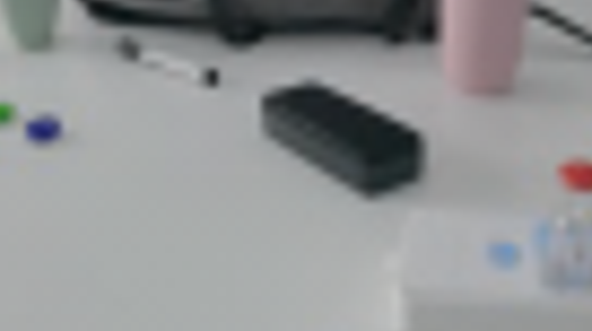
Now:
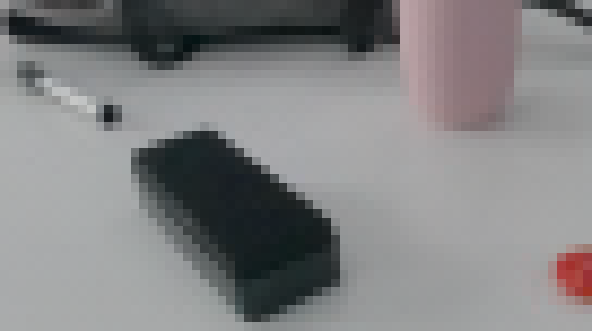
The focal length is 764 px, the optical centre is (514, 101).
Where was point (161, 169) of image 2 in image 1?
[289, 103]
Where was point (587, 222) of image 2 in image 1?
[570, 165]
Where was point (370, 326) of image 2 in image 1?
[445, 201]
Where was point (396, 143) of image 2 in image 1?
[437, 104]
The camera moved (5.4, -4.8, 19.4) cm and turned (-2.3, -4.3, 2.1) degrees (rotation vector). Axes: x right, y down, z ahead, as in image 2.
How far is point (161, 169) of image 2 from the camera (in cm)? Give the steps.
Same point in image 1: (289, 103)
Lens distortion: too large to triangulate
Depth ≈ 35.3 cm
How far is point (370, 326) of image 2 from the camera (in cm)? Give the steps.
Same point in image 1: (445, 201)
Lens distortion: too large to triangulate
Depth ≈ 30.5 cm
